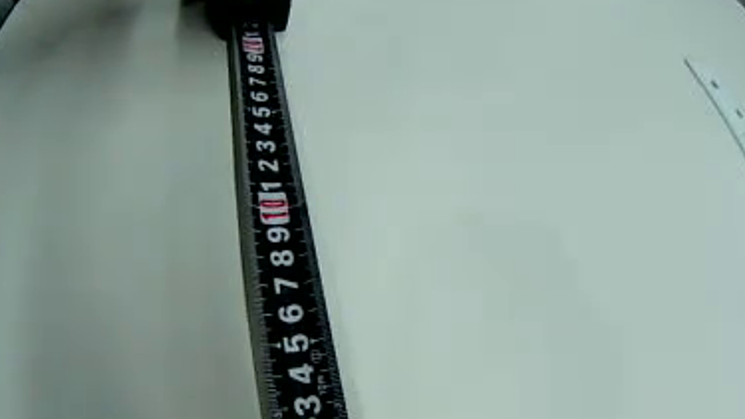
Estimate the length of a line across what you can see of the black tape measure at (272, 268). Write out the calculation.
Real size ≈ 2.3 cm
Endpoints: (246, 273), (316, 260)
Size in pixels = sqrt((316 - 246)^2 + (273 - 260)^2) = 71 px
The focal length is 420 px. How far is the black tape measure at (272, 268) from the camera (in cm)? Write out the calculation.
Depth = focal length * real size / size in pixels = 420 * 2.3 / 71 = 13.6 cm
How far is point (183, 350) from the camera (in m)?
0.139
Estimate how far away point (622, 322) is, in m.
0.147
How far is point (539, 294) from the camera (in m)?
0.151
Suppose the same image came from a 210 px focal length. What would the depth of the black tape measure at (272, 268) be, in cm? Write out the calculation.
Depth = focal length * real size / size in pixels = 210 * 2.3 / 71 = 6.8 cm
